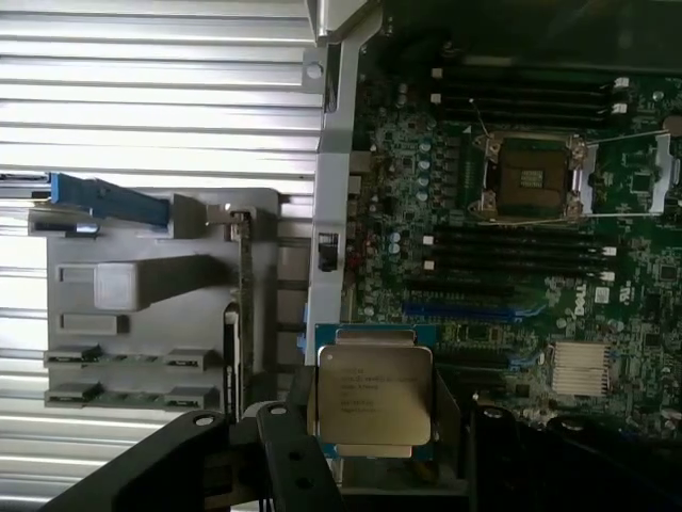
Verify: the board at column 512, row 267 has smaller depth from the camera than the chip at column 374, row 397. Yes or no?
No.
Give me the range from the camera to the point at column 348, row 120.
Around 22.5 centimeters.
Estimate how far from the lens the point at column 457, row 268 is.
Around 35.8 centimeters.
What's the camera depth reading for the point at column 131, row 436?
Around 39.6 centimeters.
Which is the more distant of the point at column 135, row 197 and the point at column 676, row 228?
The point at column 676, row 228.
How far is the point at column 151, row 248 from where the picture was taken?
Around 38.5 centimeters.
what depth is the point at column 292, row 338 at
Around 38.4 centimeters.
